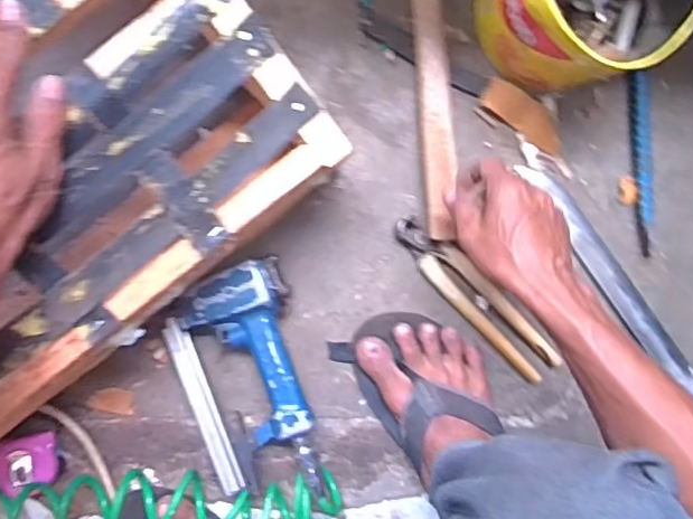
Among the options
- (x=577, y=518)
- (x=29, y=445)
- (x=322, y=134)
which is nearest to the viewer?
(x=577, y=518)

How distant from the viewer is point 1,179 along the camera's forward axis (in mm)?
392

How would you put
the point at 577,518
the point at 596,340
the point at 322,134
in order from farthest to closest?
the point at 322,134, the point at 596,340, the point at 577,518

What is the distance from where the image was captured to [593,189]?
64.9cm

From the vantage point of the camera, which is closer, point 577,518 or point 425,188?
point 577,518

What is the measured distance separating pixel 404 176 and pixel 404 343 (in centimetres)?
16.8

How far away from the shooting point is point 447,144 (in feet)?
1.97

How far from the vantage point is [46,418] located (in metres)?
0.61

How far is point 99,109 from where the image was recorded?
43.8 cm

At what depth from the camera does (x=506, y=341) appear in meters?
0.65

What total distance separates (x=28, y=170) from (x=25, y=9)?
10.6 centimetres

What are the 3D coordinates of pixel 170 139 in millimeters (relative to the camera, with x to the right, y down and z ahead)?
(-127, -87, 457)

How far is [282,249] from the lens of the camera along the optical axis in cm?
62.6

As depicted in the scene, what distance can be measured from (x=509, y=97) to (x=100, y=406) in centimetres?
50.5

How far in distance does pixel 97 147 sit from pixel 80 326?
5.33 inches

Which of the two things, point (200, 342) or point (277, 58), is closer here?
point (277, 58)

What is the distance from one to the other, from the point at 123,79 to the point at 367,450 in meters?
0.42

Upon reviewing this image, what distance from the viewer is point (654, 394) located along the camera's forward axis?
1.352 feet

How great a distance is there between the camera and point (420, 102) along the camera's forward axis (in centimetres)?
60.6

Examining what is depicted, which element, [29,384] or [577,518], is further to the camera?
[29,384]

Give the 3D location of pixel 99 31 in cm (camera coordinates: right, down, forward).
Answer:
(-17.1, -15.7, 43.6)

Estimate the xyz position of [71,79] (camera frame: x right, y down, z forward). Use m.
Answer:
(-0.186, -0.122, 0.428)

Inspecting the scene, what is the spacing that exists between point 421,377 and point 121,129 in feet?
1.17
